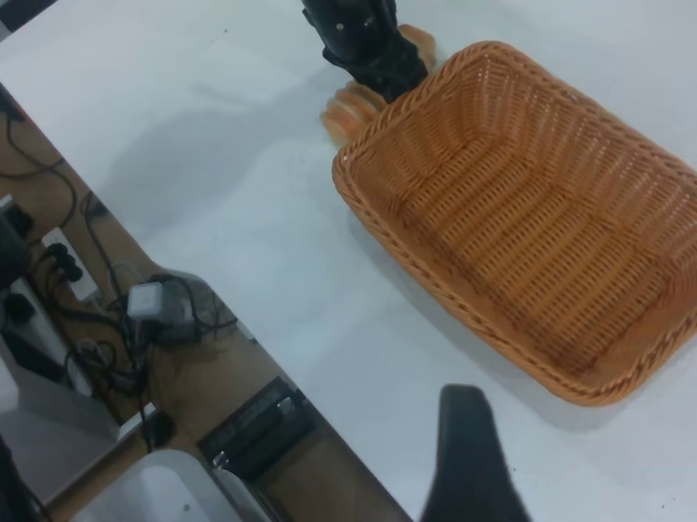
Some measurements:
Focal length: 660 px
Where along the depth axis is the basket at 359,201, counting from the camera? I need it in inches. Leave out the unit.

21.0

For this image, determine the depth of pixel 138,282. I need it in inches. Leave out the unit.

64.1

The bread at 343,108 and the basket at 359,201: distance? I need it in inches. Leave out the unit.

6.0

